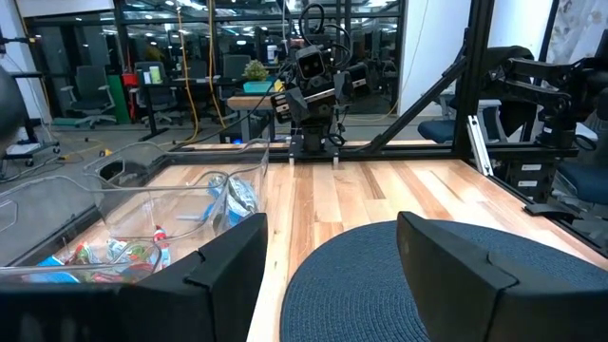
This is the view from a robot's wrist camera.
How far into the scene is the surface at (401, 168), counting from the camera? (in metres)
Somewhere near 0.694 metres.

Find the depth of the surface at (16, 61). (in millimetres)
It's roughly 3677 millimetres from the lens.

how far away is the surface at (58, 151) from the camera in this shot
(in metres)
I'd estimate 3.535 metres.

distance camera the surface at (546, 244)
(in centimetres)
About 41.2 centimetres from the camera.

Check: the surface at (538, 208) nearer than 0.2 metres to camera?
no

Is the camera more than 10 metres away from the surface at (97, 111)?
no

